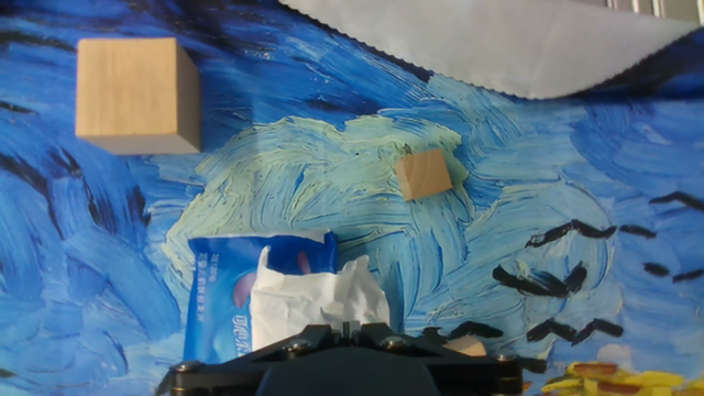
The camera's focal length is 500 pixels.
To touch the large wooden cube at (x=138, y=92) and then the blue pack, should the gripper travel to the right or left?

right

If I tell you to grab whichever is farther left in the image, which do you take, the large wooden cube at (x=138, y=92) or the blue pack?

the large wooden cube

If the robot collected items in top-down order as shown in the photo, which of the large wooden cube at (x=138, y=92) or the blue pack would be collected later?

the blue pack

